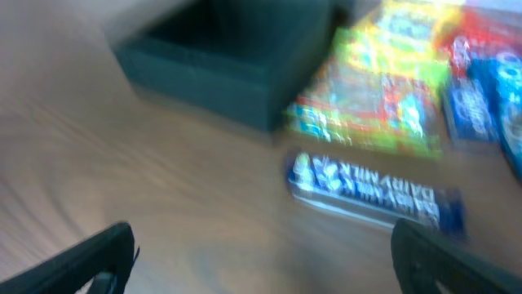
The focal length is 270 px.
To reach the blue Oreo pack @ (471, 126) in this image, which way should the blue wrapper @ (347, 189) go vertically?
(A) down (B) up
(B) up
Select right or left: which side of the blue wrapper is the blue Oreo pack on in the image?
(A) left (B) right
(B) right
